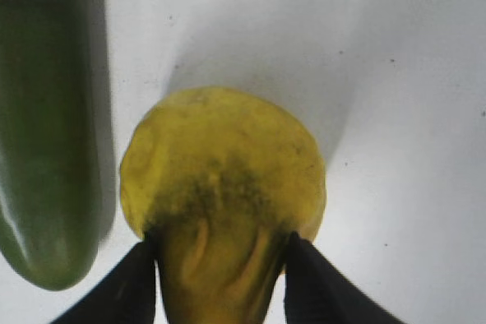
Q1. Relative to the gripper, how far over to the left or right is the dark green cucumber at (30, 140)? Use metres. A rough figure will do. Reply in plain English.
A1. The arm's lateral step to align the jaws with the dark green cucumber at (30, 140) is 0.07 m to the left.

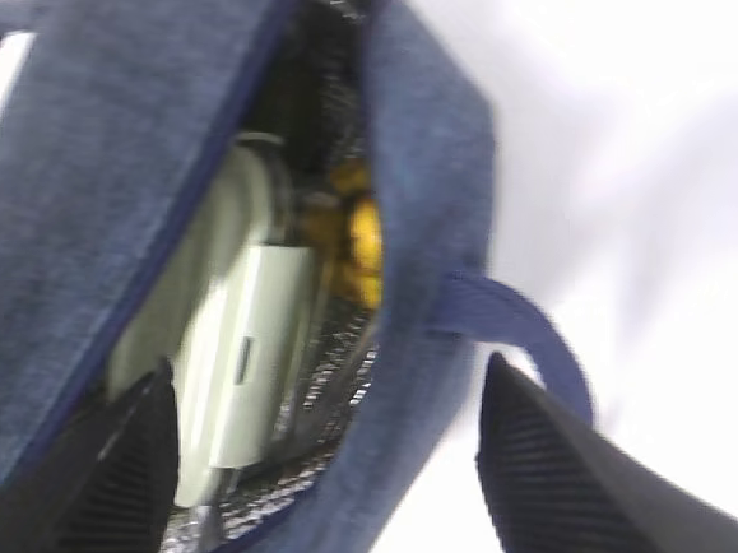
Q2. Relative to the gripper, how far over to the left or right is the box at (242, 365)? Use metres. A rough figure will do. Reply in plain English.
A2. The arm's lateral step to align the jaws with the box at (242, 365) is 0.03 m to the left.

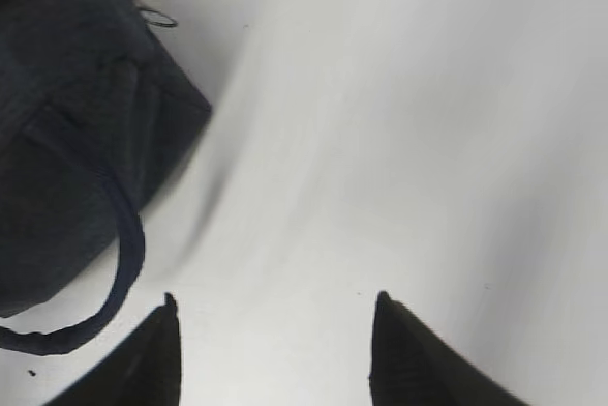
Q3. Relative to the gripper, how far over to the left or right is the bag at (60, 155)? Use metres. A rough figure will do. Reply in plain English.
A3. The arm's lateral step to align the jaws with the bag at (60, 155) is 0.10 m to the left.

